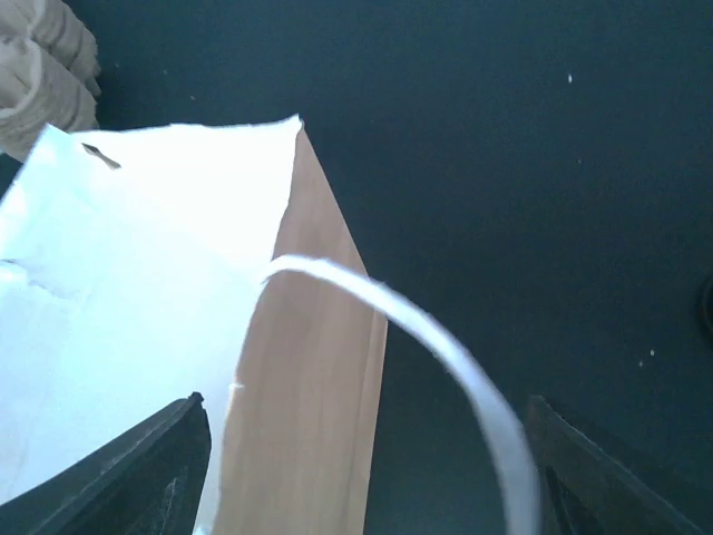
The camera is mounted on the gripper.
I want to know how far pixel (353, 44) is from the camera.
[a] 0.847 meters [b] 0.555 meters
b
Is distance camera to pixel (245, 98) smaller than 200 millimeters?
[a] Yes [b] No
b
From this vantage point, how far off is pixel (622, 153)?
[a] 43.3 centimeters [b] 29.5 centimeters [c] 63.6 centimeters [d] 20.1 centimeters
a
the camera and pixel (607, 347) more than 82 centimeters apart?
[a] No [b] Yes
a
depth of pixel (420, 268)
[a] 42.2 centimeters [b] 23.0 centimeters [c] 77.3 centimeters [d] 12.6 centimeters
a
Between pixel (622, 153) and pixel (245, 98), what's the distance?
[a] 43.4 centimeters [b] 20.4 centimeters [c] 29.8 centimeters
a
